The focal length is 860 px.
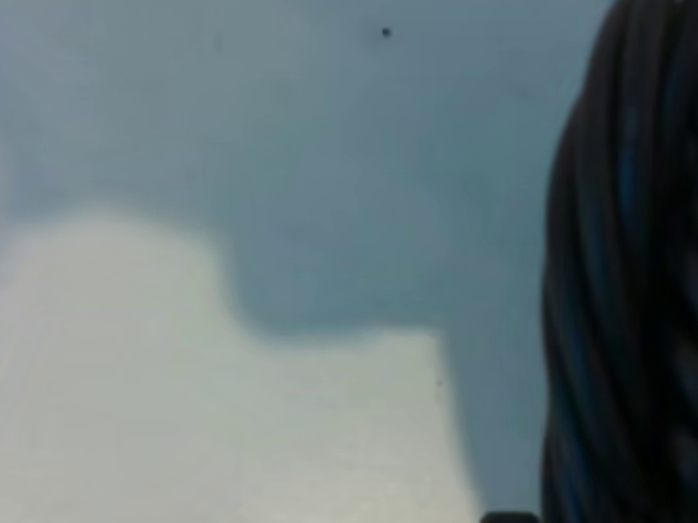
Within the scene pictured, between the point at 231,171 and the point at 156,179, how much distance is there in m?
0.013

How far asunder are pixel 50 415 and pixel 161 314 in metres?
0.028

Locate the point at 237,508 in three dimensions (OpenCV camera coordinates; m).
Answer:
(-0.021, 0.047, 0.166)

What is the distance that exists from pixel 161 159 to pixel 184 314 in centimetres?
2.8

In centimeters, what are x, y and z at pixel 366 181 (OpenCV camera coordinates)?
(0.3, -1.5, 15.9)

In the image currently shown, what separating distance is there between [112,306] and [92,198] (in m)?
0.020

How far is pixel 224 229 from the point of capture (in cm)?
15.9

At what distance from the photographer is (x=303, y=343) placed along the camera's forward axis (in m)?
0.162

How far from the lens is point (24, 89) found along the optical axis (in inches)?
6.08

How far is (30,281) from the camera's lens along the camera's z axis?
0.522 ft

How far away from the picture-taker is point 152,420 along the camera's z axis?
0.163m

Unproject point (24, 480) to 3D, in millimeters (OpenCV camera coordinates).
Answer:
(-60, 41, 164)

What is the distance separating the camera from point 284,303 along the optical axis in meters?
0.161

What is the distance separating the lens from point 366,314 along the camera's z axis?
0.162 metres

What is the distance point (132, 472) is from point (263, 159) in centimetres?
6.4

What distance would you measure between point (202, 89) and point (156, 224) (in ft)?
0.084

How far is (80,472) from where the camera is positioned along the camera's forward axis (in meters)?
0.164

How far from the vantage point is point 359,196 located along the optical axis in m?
0.159
